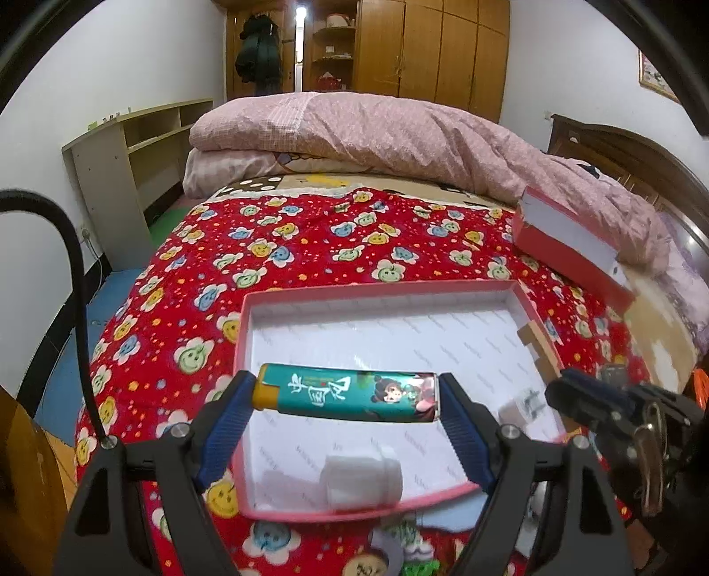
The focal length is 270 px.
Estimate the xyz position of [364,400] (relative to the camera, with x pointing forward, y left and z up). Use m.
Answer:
(0.104, -0.008, -0.039)

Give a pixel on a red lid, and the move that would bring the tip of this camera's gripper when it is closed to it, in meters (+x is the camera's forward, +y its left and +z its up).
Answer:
[572,242], offset (0.269, -0.471, 0.161)

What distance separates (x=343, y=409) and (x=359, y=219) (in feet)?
1.152

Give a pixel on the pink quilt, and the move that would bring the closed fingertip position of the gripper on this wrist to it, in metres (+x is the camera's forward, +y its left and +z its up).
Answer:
(399,129), offset (0.454, -0.145, 0.482)

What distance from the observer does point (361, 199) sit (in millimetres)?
449

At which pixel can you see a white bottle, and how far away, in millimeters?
[361, 481], 128 millimeters

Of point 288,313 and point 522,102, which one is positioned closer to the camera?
point 288,313

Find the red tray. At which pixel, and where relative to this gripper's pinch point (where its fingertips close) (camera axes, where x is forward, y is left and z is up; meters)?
(377, 288), offset (0.108, -0.030, 0.048)

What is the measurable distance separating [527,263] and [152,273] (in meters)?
0.573

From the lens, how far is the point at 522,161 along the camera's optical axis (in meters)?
0.568

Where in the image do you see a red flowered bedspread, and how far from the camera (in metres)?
[310, 239], 0.354 metres

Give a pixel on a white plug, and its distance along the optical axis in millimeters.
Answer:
(521,406), 169 millimeters

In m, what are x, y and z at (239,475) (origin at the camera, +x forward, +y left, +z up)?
(0.134, 0.064, -0.106)

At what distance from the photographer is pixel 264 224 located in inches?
15.11

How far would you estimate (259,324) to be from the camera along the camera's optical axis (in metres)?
0.235

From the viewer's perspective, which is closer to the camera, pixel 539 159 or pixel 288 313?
pixel 288 313

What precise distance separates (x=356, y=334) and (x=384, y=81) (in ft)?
9.037

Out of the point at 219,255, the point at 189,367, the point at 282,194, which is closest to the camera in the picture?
the point at 189,367

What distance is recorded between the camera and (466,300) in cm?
26.2

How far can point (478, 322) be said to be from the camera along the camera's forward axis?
0.839 ft

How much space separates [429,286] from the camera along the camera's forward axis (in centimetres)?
24.6

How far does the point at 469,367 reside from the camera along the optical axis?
0.729 ft

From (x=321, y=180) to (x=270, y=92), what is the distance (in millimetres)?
2537
